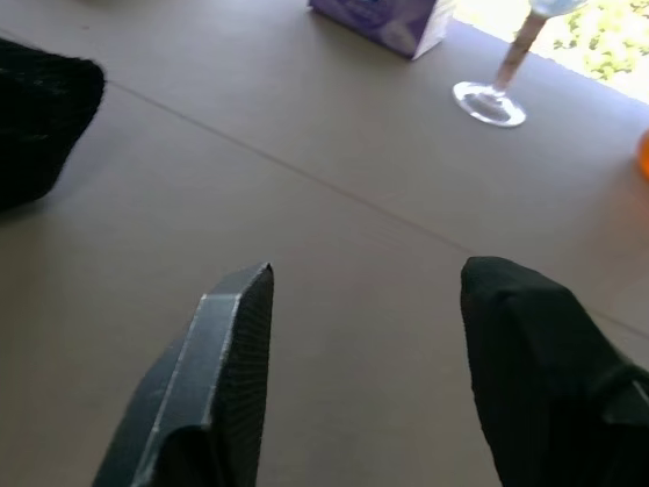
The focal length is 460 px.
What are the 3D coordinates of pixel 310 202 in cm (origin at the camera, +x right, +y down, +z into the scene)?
(-0.8, -2.2, 24.8)

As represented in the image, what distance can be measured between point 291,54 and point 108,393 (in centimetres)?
29.8

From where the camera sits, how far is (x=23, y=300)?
6.33 inches

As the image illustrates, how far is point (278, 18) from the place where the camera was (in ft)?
1.31

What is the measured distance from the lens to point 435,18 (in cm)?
41.1

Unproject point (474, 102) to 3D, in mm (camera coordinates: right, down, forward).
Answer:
(129, -122, 394)

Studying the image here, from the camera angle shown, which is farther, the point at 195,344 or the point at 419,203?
the point at 419,203

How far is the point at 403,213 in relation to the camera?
265mm

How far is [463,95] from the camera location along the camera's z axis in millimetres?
396

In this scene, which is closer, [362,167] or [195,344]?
[195,344]

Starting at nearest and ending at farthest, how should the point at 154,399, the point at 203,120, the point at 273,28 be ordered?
the point at 154,399 < the point at 203,120 < the point at 273,28

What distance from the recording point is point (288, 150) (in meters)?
0.27

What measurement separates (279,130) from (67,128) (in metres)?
0.13

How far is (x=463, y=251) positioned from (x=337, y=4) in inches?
11.00

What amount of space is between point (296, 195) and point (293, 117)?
0.08 meters

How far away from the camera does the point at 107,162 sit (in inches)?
8.66

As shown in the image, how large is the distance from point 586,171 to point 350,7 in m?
0.25

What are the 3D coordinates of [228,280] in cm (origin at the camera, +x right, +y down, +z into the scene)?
(-1.8, 0.7, 8.4)

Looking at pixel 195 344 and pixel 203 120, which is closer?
pixel 195 344

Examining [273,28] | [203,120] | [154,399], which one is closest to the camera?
[154,399]

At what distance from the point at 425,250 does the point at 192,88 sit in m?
0.18

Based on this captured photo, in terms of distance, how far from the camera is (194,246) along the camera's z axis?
7.94 inches

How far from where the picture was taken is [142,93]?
10.57 inches
